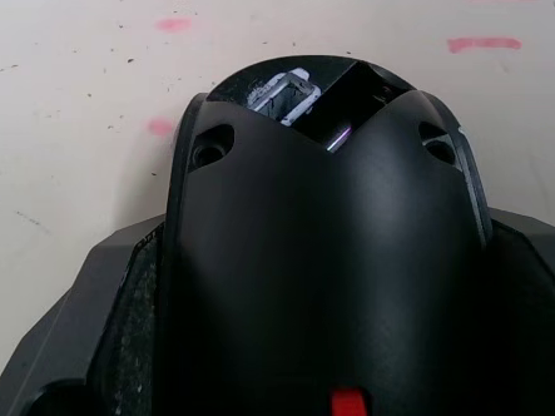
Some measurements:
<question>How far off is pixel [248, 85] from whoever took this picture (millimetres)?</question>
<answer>Depth: 104 mm.</answer>
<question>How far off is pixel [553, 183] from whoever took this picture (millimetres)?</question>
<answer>Depth: 121 mm.</answer>
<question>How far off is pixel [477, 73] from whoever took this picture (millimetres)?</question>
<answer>Depth: 137 mm.</answer>
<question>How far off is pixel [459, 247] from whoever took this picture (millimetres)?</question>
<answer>Depth: 85 mm.</answer>
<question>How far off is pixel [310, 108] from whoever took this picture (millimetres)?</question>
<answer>Depth: 101 mm.</answer>
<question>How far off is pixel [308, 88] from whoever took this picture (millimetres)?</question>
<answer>Depth: 103 mm.</answer>
